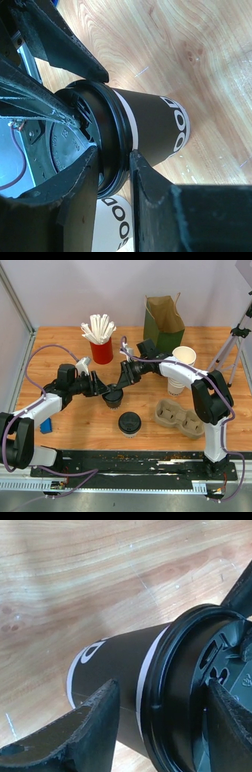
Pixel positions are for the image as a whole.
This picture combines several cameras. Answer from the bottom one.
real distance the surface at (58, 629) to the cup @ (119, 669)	77 mm
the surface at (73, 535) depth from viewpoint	232 mm
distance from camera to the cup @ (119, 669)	166 mm
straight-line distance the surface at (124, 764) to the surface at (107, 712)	155 mm
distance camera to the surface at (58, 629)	226 mm
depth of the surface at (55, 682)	224 mm
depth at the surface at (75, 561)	233 mm
